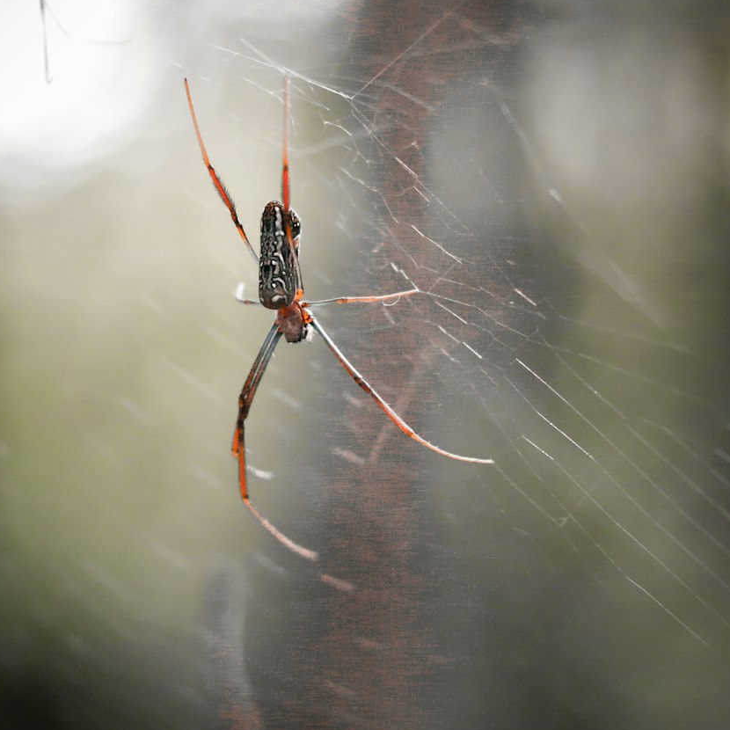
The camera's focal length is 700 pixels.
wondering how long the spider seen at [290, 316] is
11.0 centimeters
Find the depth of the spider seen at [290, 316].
16.5 centimeters
